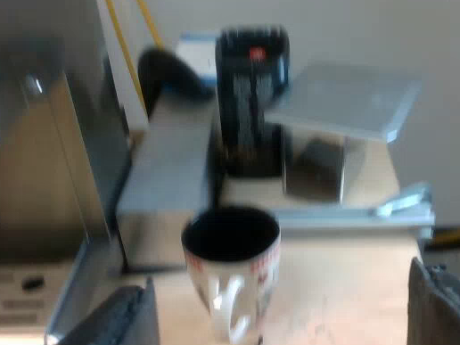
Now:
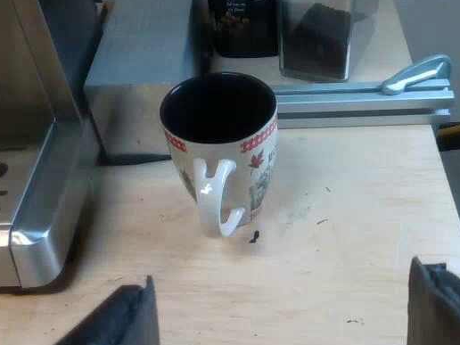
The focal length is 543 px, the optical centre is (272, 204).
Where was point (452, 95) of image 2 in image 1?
[433, 217]
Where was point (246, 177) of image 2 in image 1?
[253, 292]
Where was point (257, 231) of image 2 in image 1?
[261, 336]
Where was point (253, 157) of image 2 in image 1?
[260, 275]
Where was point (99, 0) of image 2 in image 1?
[127, 132]
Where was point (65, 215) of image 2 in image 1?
hidden
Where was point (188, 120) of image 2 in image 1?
[204, 239]
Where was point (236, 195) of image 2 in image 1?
[244, 306]
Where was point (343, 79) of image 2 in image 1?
[338, 202]
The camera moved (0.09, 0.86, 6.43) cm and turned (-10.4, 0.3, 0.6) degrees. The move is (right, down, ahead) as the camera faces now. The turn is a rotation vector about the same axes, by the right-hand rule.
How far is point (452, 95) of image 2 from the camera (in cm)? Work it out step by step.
Same point in image 1: (433, 217)
Lens distortion: small
Corrected for the turn = (433, 217) rotated by (10.4, -0.3, -0.6) degrees = (432, 116)
Disparity in y = 116 - 95 = 21 px
Pixels from centre = 116 - 204 = -88 px
Depth = (focal length · move down - pixels from centre · move ahead) / disparity = (543 · 0.86 - (-88) · 6.43) / 21 = (466.98 - (-565.84)) / 21 = 1032.82 / 21 = 49.2 cm
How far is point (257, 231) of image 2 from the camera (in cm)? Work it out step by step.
Same point in image 1: (261, 336)
Lens distortion: small
Corrected for the turn = (261, 336) rotated by (10.4, -0.3, -0.6) degrees = (259, 235)
Disparity in y = 235 - 231 = 4 px, too small to triangulate
Depth by eye ≈ 43.5 cm
